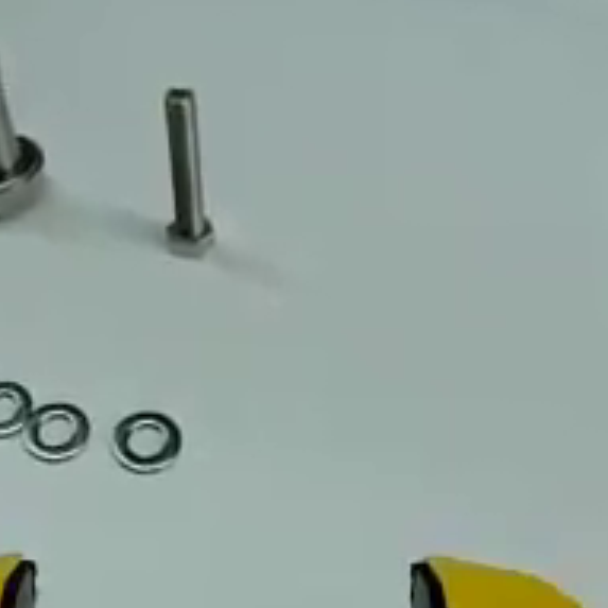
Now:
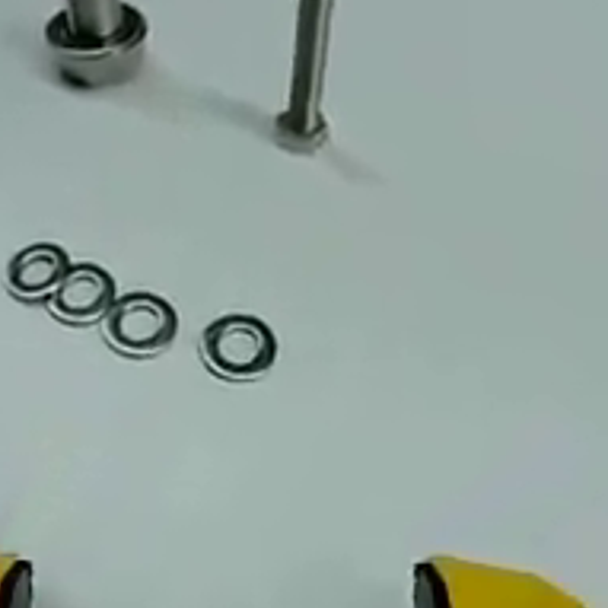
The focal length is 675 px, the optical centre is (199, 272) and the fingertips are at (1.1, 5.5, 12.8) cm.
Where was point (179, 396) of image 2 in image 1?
[97, 491]
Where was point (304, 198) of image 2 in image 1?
[201, 301]
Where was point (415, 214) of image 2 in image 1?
[306, 299]
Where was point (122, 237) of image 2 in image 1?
[36, 354]
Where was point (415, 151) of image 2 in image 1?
[302, 239]
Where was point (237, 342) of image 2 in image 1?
[145, 436]
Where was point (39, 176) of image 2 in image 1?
out of view
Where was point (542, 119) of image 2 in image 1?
[426, 188]
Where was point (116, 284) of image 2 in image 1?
[32, 398]
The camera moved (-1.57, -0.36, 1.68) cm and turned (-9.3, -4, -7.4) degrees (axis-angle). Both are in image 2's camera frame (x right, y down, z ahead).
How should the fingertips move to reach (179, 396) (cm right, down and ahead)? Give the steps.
Match in image 1: (97, 491)
Lens distortion: too large to triangulate
Depth by eye ≈ 16.8 cm
Right of the camera = (x − centre x) × depth / focal length = (179 − 199) × 16.8 / 675 = -0.5 cm
Down from the camera = (y − centre y) × depth / focal length = (396 − 272) × 16.8 / 675 = 3.1 cm
Offset = (right, down, depth) − fingertips = (-0.5, 3.1, 16.8) − (1.1, 5.5, 12.8) = (-1.6, -2.4, 4.0) cm
Between the fingers? no
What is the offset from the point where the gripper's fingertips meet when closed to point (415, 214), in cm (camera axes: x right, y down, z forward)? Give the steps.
Match in image 1: (306, 299)
Lens distortion: too large to triangulate
Depth by eye ≈ 20.0 cm
Right of the camera ≈ 6.6 cm
Down from the camera ≈ -1.8 cm
Offset = (right, down, depth) − fingertips = (6.6, -1.8, 20.0) − (1.1, 5.5, 12.8) = (5.5, -7.3, 7.2) cm
Between the fingers? no
